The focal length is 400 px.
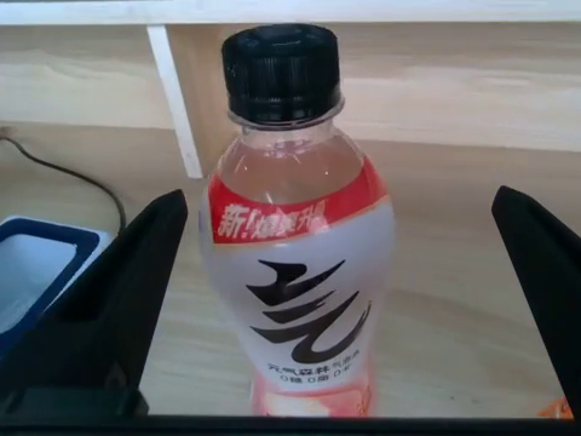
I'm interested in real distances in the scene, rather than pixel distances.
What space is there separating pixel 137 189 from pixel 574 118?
421 millimetres

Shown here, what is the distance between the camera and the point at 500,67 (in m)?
0.340

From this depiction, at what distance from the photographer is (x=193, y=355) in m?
0.254

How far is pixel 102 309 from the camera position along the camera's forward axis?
3.24 inches

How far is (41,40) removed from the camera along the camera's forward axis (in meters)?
0.459

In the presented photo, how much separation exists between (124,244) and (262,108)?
0.047m

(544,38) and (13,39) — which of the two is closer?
(544,38)

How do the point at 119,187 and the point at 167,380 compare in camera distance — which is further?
the point at 119,187

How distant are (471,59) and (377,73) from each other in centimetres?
8.4

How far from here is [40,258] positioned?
0.831ft

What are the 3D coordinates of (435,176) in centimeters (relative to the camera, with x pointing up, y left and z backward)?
(3.9, -13.5, -36.2)

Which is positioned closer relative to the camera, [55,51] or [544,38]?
[544,38]

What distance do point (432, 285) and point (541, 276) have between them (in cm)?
18.5

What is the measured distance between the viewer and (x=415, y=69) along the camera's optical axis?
36.3 cm

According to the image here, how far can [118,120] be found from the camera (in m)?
0.504

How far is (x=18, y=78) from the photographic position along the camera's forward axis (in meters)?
0.507

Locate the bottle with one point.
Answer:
[295, 279]

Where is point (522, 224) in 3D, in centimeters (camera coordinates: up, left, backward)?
(-0.2, -6.1, -10.2)
